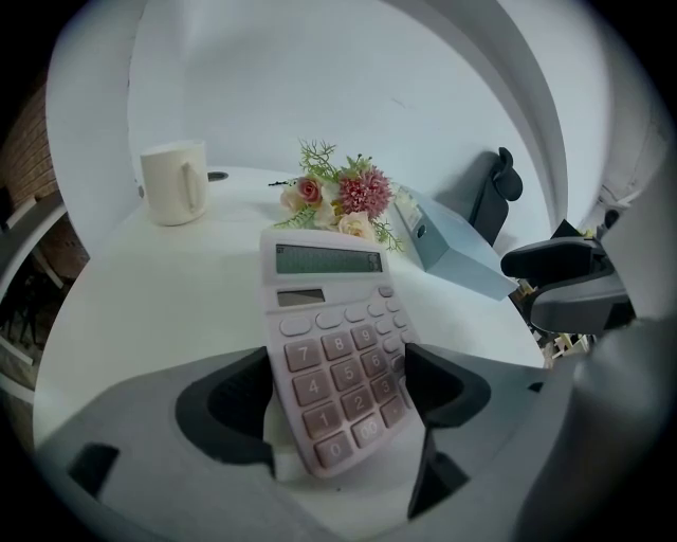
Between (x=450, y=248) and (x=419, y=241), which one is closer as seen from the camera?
(x=450, y=248)

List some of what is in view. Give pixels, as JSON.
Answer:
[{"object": "calculator", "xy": [333, 349]}]

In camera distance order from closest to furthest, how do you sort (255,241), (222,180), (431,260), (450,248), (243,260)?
(243,260), (255,241), (450,248), (431,260), (222,180)

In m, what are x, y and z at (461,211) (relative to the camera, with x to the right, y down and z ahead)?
(0.625, -0.293, 0.672)

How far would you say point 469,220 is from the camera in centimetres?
49.1

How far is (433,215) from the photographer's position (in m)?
0.291

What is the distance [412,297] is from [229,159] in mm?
555

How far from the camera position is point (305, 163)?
0.161 meters

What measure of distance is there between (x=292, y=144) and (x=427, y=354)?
1.712 ft

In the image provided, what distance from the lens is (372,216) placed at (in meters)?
0.180

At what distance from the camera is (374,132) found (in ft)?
1.260

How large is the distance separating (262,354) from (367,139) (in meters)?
0.553

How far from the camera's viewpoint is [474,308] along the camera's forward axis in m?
0.216

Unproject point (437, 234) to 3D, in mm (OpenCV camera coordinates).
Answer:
(159, -55, 232)

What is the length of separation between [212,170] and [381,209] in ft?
1.431

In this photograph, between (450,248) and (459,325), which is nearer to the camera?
(459,325)

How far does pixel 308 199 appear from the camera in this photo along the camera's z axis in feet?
0.571

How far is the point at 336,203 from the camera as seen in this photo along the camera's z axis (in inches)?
6.73
